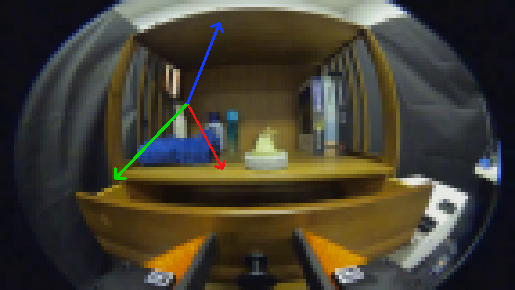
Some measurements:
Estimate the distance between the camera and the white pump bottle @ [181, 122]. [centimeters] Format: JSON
{"result_cm": 51.0}

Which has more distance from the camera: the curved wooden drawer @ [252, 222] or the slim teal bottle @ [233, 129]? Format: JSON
{"result": "slim teal bottle"}

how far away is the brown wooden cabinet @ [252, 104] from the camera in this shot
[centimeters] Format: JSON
{"result_cm": 60.4}

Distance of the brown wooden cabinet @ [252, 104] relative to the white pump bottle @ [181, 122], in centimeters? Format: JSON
{"result_cm": 26.2}

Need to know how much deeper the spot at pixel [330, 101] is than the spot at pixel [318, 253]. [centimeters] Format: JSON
{"result_cm": 33.3}

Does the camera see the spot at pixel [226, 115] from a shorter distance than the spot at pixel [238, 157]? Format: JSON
{"result": false}

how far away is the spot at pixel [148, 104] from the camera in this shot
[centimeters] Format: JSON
{"result_cm": 37.6}

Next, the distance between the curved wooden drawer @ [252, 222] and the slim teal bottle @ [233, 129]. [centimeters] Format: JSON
{"result_cm": 42.8}

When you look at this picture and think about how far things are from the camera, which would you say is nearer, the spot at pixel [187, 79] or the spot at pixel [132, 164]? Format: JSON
{"result": "spot at pixel [132, 164]"}

